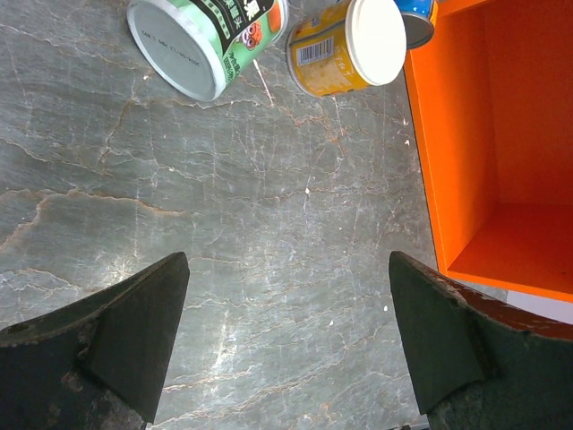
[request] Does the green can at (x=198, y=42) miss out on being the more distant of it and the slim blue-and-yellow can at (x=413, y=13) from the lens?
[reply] yes
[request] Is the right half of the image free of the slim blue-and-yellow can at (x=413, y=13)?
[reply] no
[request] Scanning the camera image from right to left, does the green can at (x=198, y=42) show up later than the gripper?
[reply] yes
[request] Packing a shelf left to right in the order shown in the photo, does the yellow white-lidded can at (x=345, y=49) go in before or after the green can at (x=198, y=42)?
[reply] after
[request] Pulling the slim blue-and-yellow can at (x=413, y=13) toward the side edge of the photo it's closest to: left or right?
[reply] right
